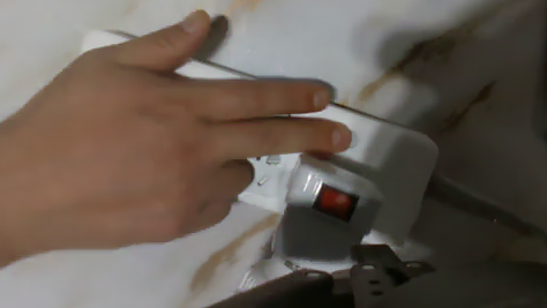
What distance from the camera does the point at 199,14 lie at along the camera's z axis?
27.0cm

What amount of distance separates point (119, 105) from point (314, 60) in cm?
13.8

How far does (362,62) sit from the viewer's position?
0.320 metres

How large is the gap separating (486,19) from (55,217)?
26.2 centimetres

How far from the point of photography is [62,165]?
0.221 meters

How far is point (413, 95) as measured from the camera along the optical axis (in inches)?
12.69

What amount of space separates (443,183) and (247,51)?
0.490 feet

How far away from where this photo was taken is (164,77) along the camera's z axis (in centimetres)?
23.9

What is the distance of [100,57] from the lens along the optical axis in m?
0.235

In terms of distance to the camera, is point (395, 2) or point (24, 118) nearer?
point (24, 118)

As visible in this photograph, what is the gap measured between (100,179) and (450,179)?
21.4cm

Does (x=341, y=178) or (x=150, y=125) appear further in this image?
(x=341, y=178)

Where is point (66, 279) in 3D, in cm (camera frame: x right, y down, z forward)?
(-13.6, 8.2, 34.9)

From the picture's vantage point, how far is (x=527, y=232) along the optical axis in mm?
335

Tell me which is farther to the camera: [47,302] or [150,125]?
[47,302]

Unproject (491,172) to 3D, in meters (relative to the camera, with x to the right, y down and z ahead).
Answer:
(0.138, 0.012, 0.329)

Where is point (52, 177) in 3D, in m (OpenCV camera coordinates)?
(-0.092, 0.010, 0.221)

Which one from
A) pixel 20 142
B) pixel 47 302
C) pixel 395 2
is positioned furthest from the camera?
pixel 47 302

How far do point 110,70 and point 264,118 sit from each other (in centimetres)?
7.5

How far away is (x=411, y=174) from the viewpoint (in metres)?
0.300

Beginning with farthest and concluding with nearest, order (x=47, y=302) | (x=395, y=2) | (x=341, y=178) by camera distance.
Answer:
1. (x=47, y=302)
2. (x=395, y=2)
3. (x=341, y=178)

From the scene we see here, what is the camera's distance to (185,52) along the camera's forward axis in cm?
25.6

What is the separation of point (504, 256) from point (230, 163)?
0.656ft
